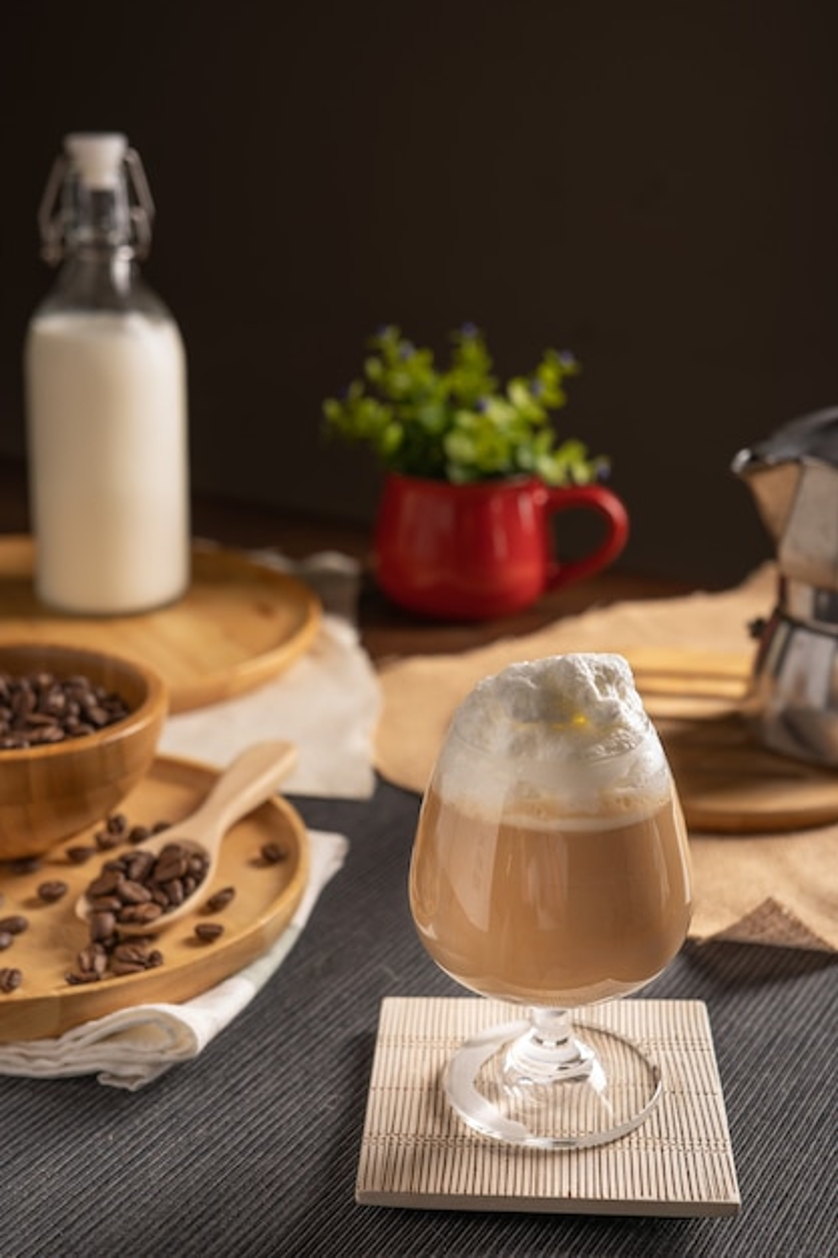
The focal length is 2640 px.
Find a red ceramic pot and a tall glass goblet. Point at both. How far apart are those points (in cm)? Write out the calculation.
Red ceramic pot: pixel (483, 543), depth ≈ 118.6 cm
Tall glass goblet: pixel (551, 895), depth ≈ 77.1 cm
Offset in the image plane ≈ 11.7 cm
Depth offset = 118.6 - 77.1 = 41.5 cm
Straight-line distance = sqrt(offset in the image plane^2 + depth offset^2) = sqrt(11.7^2 + 41.5^2) = 43.1 cm
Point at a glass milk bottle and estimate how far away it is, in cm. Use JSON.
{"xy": [105, 396], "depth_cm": 114.8}
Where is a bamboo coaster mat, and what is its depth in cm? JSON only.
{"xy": [545, 1178], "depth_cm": 78.1}
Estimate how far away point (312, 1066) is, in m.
0.847
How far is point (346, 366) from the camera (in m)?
1.465
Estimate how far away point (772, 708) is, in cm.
103.9
